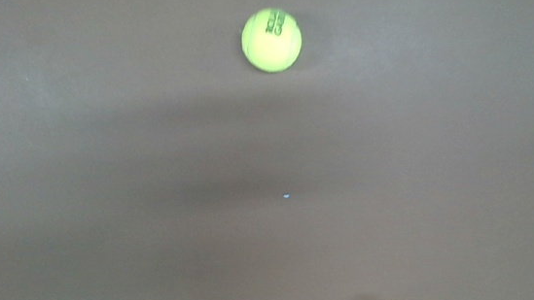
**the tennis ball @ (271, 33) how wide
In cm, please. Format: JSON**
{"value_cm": 6.5}

